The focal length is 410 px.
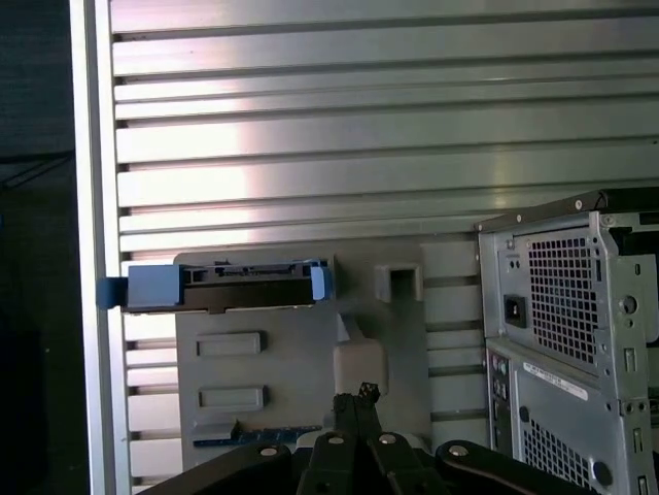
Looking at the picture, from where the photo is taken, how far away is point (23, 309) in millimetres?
1178

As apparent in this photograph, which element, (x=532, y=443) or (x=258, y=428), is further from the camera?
(x=258, y=428)

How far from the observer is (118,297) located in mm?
203

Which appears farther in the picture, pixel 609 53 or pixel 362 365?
pixel 609 53

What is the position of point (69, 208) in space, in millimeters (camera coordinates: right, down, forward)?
(-768, -127, 1191)

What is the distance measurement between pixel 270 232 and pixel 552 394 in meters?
0.25

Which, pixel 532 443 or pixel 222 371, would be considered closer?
pixel 532 443

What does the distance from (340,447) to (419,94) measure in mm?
337

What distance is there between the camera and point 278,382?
1.161ft

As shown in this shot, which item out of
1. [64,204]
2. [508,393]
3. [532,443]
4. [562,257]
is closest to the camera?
[562,257]

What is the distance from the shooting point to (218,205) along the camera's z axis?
0.36m

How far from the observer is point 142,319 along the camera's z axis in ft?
1.18

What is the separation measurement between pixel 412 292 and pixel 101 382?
0.28 m

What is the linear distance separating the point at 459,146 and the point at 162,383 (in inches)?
13.42

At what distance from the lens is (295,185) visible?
0.37m

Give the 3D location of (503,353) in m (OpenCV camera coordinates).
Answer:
(0.136, 0.079, 0.318)

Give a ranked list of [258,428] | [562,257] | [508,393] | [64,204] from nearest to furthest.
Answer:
[562,257], [508,393], [258,428], [64,204]

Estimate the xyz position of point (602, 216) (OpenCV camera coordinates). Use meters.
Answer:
(0.135, -0.018, 0.199)

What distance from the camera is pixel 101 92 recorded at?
1.199 ft

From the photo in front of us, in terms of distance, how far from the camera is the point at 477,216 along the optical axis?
367mm

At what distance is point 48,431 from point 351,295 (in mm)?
1259

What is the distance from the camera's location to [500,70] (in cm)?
37.1

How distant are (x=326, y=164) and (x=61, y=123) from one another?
3.952 ft
